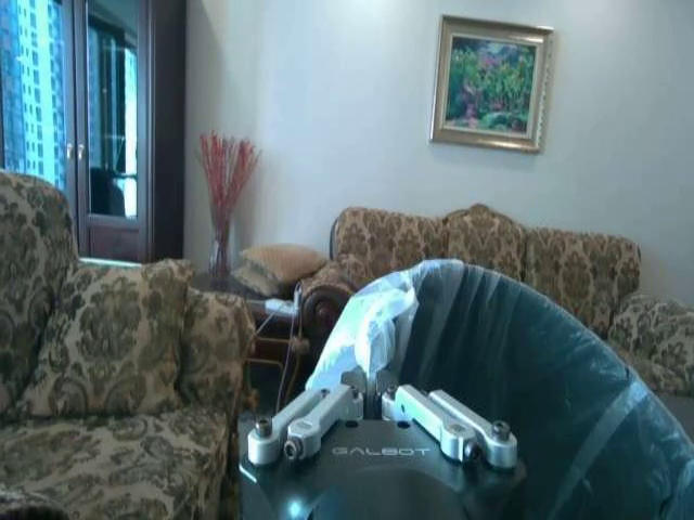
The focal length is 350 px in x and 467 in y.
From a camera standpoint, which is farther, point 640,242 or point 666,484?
point 640,242

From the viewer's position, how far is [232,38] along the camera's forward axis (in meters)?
2.56

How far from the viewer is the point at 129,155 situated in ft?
7.43

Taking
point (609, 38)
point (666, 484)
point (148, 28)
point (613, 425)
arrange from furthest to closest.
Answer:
point (609, 38), point (148, 28), point (613, 425), point (666, 484)

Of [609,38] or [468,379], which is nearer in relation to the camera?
[468,379]

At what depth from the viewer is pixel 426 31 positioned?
2.55 meters

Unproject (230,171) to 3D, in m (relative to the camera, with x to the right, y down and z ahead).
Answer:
(-0.870, -0.479, 2.514)

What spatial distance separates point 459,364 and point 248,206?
2558 mm

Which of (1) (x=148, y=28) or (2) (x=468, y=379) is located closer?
(2) (x=468, y=379)

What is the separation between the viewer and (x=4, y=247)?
1042mm

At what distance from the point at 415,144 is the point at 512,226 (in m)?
0.81

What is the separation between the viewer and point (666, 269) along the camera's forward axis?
266.4 centimetres

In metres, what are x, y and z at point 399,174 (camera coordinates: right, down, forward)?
(0.353, -0.483, 2.635)

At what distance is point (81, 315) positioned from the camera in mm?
1106

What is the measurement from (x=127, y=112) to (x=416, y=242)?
1.98 m

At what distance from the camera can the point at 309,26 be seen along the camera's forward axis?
2550 mm

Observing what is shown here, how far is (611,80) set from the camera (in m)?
2.57

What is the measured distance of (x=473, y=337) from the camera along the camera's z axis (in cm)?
27.0

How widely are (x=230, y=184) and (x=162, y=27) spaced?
0.83m

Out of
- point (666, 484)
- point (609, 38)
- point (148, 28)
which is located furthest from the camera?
point (609, 38)

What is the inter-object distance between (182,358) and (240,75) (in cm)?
190.0

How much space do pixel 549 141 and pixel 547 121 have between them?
10.8cm

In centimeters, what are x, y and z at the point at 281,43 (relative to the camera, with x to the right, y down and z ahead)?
(-51.6, -118.6, 256.1)
